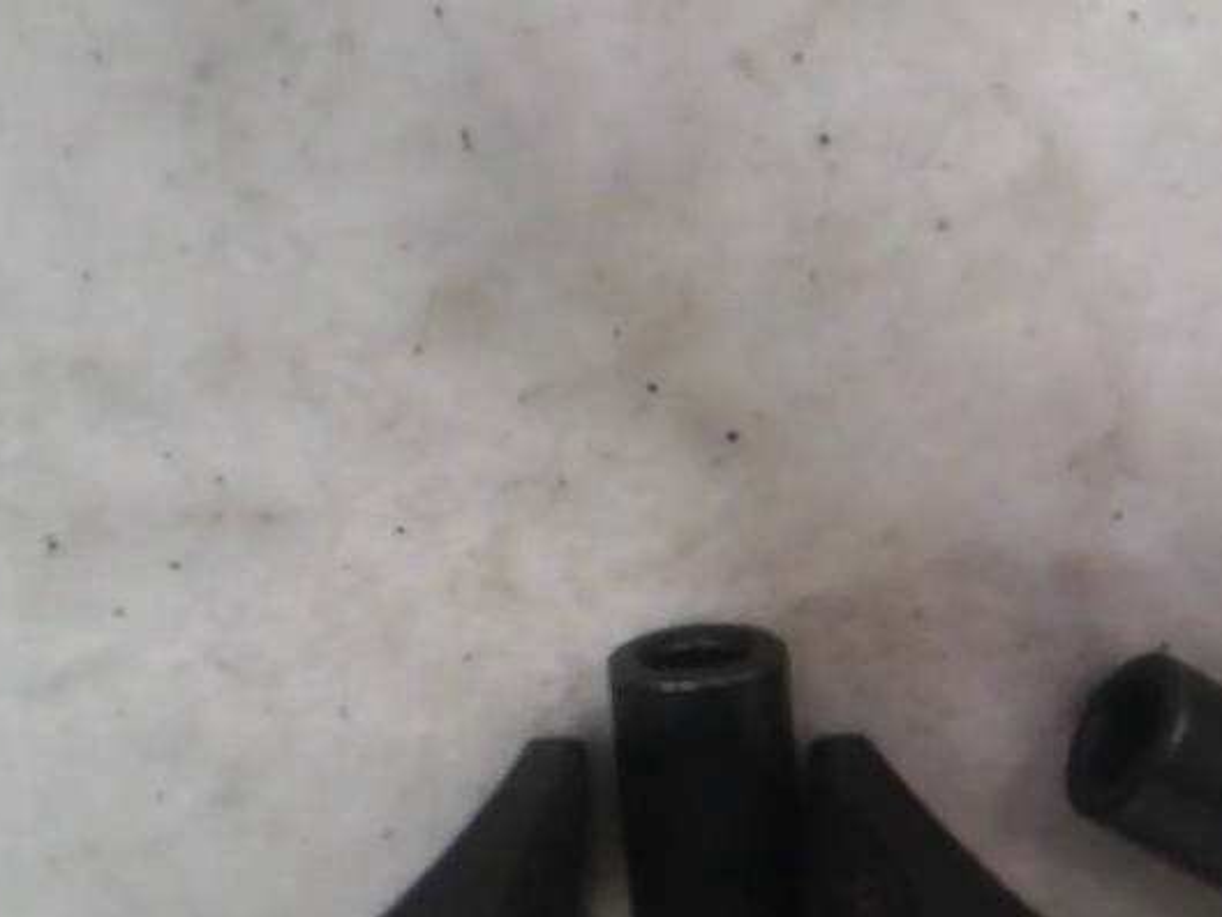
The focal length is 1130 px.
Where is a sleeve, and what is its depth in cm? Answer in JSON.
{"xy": [703, 858], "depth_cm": 10.5}
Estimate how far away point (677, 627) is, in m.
0.117
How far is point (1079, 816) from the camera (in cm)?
12.0
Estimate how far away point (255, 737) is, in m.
0.120
